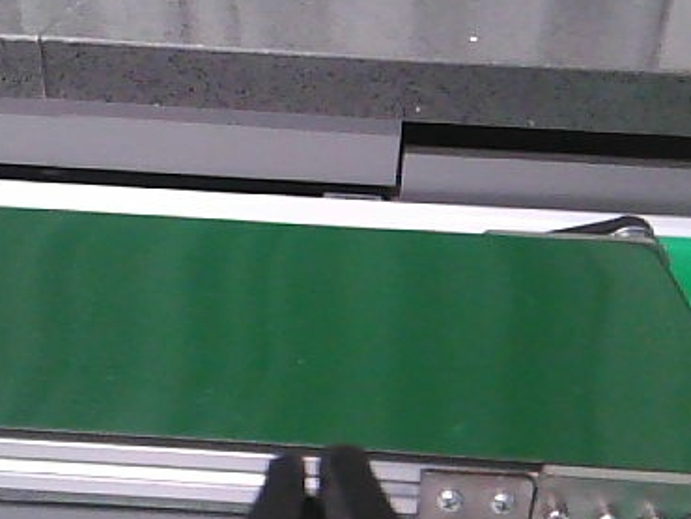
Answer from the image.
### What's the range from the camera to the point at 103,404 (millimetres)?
288

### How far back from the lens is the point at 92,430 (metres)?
0.278

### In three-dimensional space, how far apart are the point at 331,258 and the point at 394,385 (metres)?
0.089

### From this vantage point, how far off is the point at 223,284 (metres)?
0.356

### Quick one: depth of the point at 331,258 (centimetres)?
38.0

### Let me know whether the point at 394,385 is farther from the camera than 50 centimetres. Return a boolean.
false

